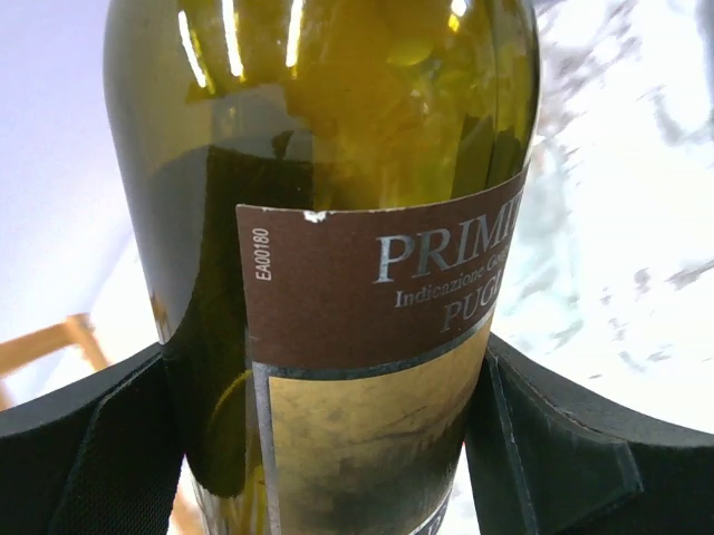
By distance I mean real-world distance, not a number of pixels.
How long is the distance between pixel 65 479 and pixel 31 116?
2.343 feet

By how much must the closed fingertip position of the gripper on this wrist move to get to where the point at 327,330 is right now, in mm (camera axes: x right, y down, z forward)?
(4, -11, -79)

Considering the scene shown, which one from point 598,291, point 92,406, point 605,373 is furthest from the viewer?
point 598,291

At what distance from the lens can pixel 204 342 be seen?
0.255 feet

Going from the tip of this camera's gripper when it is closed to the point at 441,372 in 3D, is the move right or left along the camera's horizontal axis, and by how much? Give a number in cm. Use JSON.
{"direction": "right", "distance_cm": 2.3}

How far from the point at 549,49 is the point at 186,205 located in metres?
0.632

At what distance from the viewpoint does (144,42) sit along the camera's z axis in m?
0.062

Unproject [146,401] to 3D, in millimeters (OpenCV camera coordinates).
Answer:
(-45, 29, 101)

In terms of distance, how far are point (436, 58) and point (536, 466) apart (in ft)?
0.234

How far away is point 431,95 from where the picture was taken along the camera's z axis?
62mm

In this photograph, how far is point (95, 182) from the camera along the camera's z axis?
0.702 meters

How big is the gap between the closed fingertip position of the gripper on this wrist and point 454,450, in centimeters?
5.4

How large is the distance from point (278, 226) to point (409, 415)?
42 mm

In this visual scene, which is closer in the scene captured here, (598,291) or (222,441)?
(222,441)

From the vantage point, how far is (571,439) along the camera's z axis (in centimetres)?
7.4

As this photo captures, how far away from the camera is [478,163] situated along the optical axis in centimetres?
6.8

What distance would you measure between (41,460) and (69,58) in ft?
2.552

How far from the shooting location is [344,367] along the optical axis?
0.073 meters

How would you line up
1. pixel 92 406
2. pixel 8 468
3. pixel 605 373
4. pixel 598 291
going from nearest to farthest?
pixel 8 468
pixel 92 406
pixel 605 373
pixel 598 291

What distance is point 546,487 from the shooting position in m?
0.083

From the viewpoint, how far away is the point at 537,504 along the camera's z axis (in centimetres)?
8.7

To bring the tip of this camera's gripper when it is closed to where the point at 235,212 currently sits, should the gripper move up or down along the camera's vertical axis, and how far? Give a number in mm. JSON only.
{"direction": "up", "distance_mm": 28}

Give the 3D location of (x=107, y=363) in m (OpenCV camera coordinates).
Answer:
(-0.211, 0.082, 0.404)

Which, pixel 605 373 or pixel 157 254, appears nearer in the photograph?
pixel 157 254

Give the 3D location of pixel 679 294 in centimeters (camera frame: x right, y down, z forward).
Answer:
(24.5, 2.1, 36.5)

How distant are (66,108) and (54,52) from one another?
0.245ft
